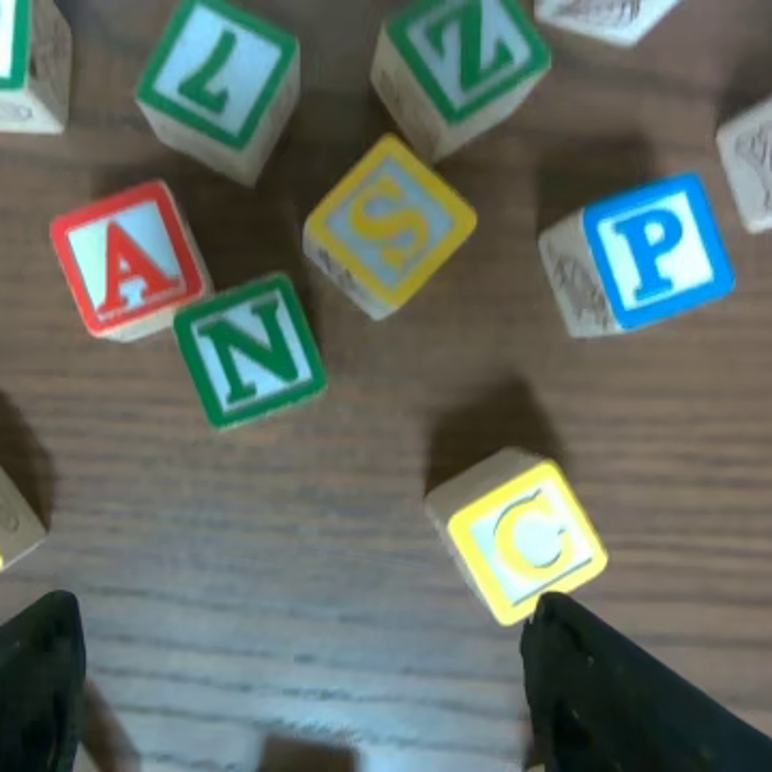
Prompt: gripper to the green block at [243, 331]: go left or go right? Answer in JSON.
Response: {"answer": "left"}

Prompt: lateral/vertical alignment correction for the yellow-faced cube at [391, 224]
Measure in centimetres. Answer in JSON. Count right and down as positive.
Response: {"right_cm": 2.2, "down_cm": -3.5}

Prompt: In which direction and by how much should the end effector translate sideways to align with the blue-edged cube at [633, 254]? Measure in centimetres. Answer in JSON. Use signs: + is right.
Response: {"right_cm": 8.0}

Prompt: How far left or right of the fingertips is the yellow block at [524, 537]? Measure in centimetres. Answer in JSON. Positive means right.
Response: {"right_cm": 5.4}

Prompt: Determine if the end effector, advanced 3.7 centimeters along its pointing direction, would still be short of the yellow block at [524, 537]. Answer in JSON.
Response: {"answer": true}

